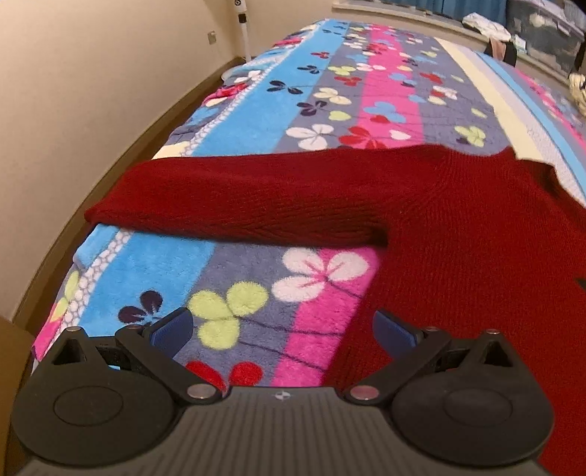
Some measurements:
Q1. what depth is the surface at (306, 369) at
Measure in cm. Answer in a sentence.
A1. Along the camera's viewing axis, the surface at (306, 369) is 19.7 cm out.

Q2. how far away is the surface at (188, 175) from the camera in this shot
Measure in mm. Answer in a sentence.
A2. Looking through the camera, the surface at (188, 175) is about 299 mm away.

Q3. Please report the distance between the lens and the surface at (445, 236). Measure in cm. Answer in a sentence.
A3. Relative to the camera, the surface at (445, 236) sits at a depth of 24.0 cm.

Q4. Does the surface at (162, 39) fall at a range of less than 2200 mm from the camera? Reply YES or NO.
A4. YES

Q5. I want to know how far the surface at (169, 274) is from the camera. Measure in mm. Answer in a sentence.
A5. The surface at (169, 274) appears at a camera distance of 247 mm.

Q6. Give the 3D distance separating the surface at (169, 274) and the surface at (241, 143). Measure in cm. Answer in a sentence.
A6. In the real scene, the surface at (169, 274) and the surface at (241, 143) are separated by 21.4 cm, point to point.

